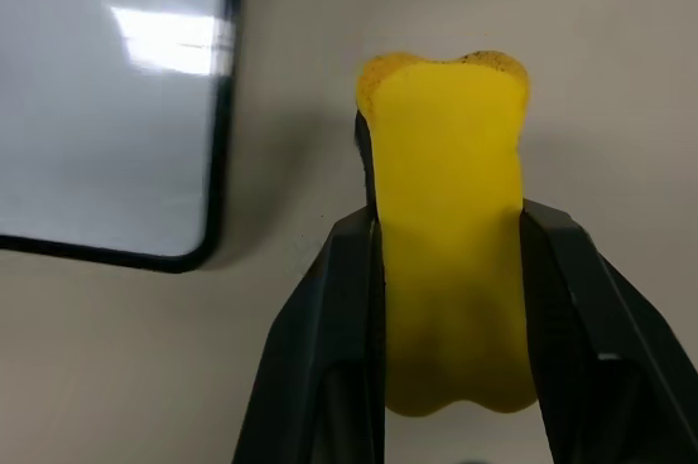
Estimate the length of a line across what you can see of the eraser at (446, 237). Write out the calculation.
Real size ≈ 6.2 cm
Edges: (442, 60), (451, 402)
Apparent size = √((451 - 442)² + (402 - 60)²) = 342 px
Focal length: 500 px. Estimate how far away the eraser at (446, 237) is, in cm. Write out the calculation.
Depth = focal length · real size / apparent size = 500 · 6.2 / 342 = 9.1 cm
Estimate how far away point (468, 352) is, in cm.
8.8
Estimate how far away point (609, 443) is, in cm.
6.4
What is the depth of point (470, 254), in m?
0.090
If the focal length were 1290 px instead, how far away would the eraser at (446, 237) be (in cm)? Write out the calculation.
Depth = focal length · real size / apparent size = 1290 · 6.2 / 342 = 23.4 cm
